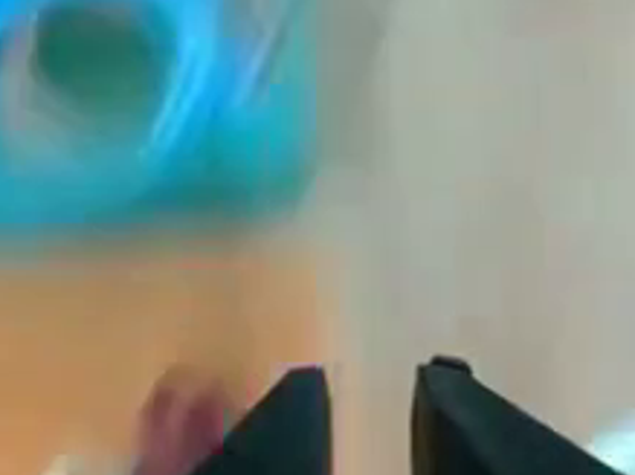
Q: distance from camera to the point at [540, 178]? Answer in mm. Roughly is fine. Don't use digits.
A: three hundred fourteen millimetres
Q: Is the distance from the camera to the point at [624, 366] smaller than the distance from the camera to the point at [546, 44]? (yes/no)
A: yes
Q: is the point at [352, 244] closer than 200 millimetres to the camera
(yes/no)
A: no
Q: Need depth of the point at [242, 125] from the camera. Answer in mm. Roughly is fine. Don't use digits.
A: three hundred seven millimetres
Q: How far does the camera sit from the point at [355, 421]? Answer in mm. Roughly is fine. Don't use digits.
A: two hundred eighty-eight millimetres
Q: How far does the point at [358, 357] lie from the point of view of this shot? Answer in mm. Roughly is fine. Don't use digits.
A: two hundred ninety-nine millimetres
